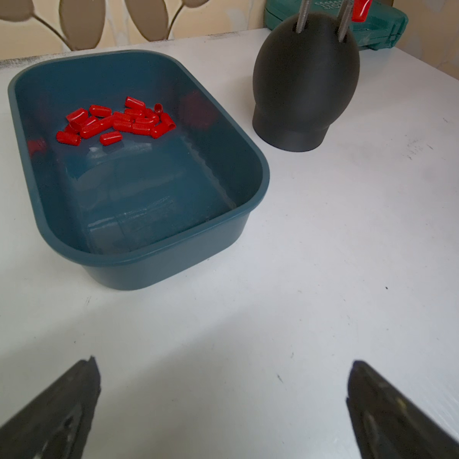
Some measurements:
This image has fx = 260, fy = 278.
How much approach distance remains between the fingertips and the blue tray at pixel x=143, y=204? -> That'd be 6.7 inches.
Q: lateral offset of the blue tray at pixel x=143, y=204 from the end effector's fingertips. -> Just about 3.1 inches left.
